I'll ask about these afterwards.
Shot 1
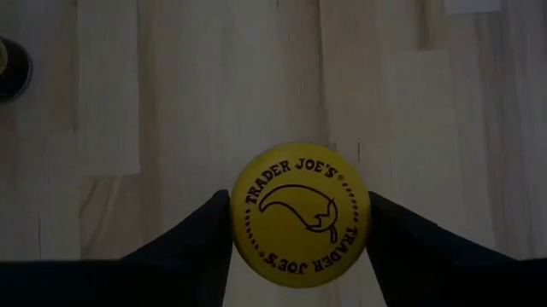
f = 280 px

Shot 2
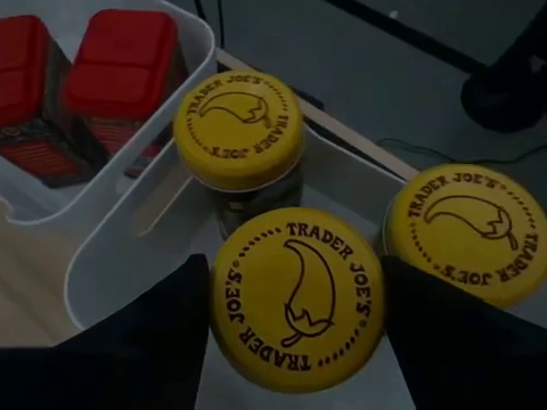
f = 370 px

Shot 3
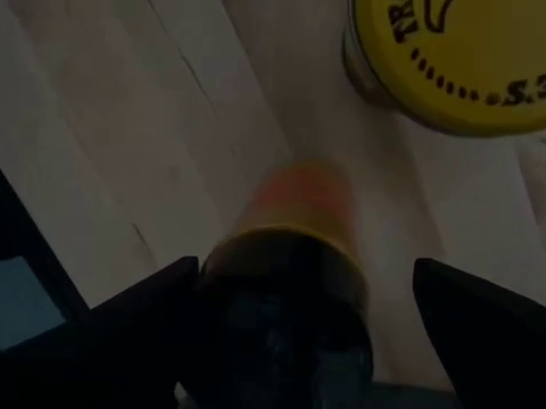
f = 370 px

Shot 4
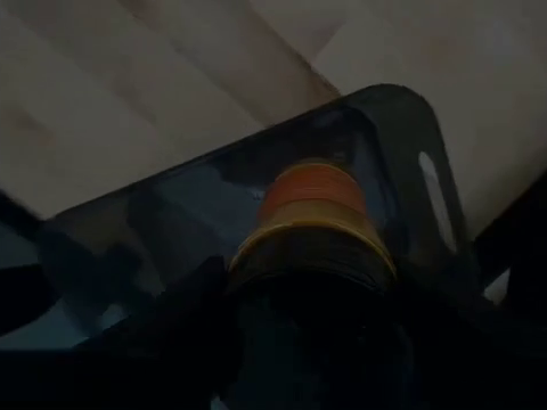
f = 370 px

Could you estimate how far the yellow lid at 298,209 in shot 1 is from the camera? 91mm
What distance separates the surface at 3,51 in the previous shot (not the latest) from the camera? 183mm
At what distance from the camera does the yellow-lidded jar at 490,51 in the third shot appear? 57mm
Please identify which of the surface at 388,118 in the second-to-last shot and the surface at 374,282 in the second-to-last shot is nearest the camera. The surface at 388,118 in the second-to-last shot
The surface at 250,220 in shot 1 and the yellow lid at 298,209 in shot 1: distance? 16mm
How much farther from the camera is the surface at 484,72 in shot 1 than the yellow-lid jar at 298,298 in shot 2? 111mm
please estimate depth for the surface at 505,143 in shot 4 242mm
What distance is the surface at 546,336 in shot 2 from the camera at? 62mm
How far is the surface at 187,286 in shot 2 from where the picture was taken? 83mm
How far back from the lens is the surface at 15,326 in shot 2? 221mm
